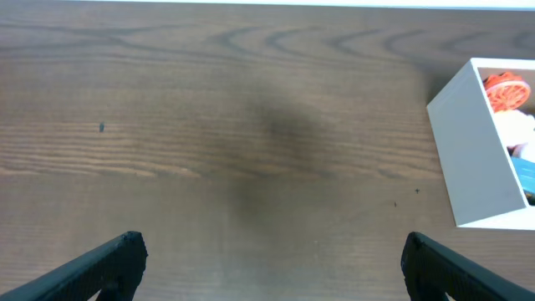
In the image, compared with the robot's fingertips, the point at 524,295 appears lower.
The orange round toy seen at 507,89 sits 15.8 in from the gripper's fingertips.
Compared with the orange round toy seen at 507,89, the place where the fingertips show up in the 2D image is lower.
